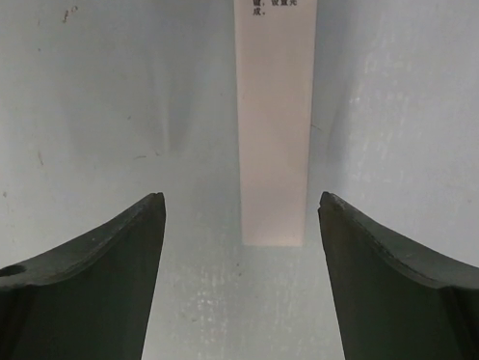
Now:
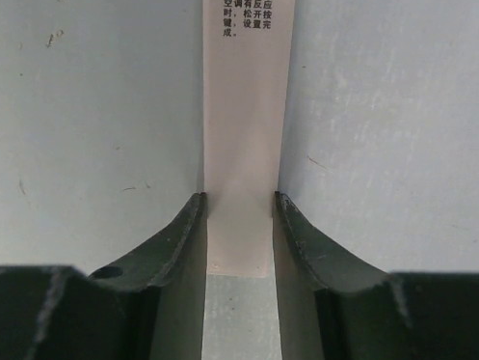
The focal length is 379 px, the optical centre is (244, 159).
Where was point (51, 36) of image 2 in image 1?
[66, 12]
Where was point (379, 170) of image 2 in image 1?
[374, 132]
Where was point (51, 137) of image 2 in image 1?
[67, 109]
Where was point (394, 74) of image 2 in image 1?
[385, 38]
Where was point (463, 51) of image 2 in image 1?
[448, 14]
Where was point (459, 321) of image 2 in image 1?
on the gripper
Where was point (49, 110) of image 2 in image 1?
[65, 83]
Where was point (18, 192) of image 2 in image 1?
[37, 163]
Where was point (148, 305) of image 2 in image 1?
on the gripper
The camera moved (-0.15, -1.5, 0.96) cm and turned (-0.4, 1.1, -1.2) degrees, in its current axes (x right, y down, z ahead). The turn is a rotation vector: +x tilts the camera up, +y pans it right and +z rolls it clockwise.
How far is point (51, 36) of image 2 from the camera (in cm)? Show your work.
Same point in image 1: (66, 12)
Lens distortion: small
Without the rotation = (66, 12) rotated by (0.4, -1.1, 1.2) degrees = (60, 4)
Disparity in y = 4 - 36 = -32 px
Pixels from centre = 4 - 159 = -155 px
Depth = (focal length * move down - pixels from centre * move ahead) / disparity = (379 * (-1.5) - (-155) * 0.96) / (-32) = (-568.5 - (-148.8)) / (-32) = -419.7 / (-32) = 13.1 cm
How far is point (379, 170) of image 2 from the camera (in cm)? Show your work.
Same point in image 1: (374, 132)
Lens distortion: small
Without the rotation = (374, 132) rotated by (0.4, -1.1, 1.2) degrees = (367, 132)
Disparity in y = 132 - 170 = -38 px
Pixels from centre = 132 - 159 = -27 px
Depth = (focal length * move down - pixels from centre * move ahead) / disparity = (379 * (-1.5) - (-27) * 0.96) / (-38) = (-568.5 - (-25.92)) / (-38) = -542.58 / (-38) = 14.3 cm
